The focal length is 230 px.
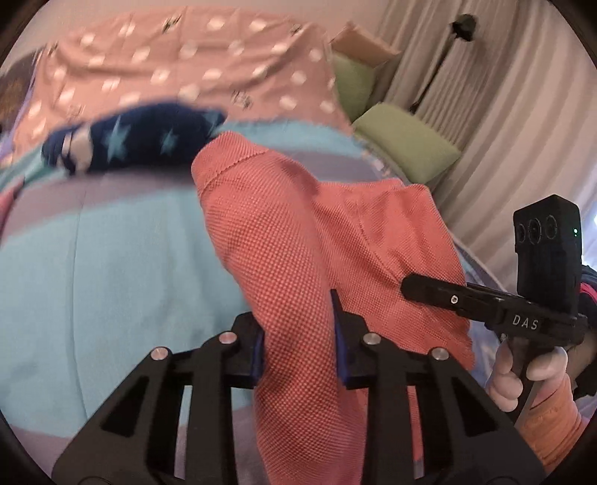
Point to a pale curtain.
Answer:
[504, 112]

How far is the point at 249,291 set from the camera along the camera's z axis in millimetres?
89

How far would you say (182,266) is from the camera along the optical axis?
0.632ft

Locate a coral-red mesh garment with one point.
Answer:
(299, 239)

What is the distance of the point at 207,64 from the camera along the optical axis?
2.160 ft

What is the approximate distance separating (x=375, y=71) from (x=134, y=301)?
5.304 ft

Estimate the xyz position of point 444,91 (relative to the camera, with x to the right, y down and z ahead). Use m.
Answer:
(0.767, -0.767, 0.843)

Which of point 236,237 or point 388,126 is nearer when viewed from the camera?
point 236,237

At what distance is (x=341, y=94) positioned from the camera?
1.028 m

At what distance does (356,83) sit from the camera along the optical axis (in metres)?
1.047

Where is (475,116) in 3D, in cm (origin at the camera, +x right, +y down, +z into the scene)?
(86.8, -58.8, 75.5)

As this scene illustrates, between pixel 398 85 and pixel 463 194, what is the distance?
2.478 feet

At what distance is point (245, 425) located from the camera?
4.62 inches

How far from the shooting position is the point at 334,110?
36.17 inches

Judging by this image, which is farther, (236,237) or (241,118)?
(241,118)

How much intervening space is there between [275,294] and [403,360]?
5.3 centimetres

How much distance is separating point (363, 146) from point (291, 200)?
71.1cm

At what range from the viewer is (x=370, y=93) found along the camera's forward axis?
3.782 ft
